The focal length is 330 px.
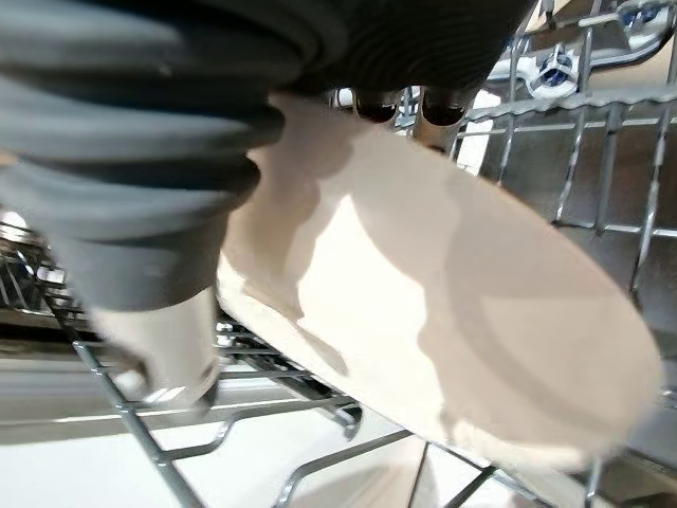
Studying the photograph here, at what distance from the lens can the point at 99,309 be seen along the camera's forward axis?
6.2 cm

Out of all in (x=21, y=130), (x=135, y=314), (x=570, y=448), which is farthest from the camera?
(x=570, y=448)

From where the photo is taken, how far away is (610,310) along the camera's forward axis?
0.08 meters

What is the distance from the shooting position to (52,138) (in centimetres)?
4.2

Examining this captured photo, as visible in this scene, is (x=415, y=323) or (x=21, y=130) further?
(x=415, y=323)

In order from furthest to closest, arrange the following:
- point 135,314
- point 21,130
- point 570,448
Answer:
point 570,448
point 135,314
point 21,130

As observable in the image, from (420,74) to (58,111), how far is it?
2.93 inches

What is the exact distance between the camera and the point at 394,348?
0.09 meters

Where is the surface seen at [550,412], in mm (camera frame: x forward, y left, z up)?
(84, -57, -36)

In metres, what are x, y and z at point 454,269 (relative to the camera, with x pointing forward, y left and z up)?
(0.077, -0.031, 0.000)

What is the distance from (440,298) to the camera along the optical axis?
78 millimetres

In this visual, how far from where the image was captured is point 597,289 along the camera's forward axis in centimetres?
7.8

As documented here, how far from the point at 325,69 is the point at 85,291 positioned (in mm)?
63

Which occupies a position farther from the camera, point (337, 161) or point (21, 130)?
point (337, 161)

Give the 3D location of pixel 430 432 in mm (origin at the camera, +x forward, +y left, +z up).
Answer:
(104, -33, -50)

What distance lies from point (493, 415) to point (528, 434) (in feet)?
0.04

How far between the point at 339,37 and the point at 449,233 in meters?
0.04

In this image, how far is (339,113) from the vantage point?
76 millimetres

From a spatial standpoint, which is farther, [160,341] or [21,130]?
[160,341]

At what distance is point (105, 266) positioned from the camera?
5.6 centimetres

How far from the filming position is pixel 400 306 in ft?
0.27

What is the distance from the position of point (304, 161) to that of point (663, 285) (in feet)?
0.73

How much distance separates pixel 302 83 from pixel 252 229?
0.119 ft
